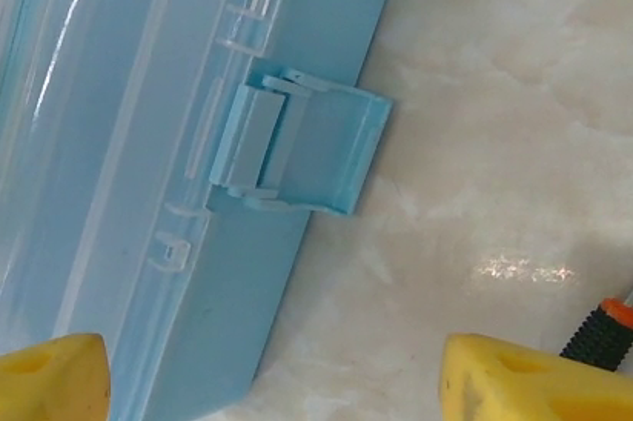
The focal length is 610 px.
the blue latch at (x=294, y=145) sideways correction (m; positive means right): +0.008
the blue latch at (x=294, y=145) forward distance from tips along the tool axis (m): 0.110
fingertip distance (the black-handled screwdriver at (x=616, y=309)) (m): 0.124
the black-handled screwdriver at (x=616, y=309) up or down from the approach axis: down
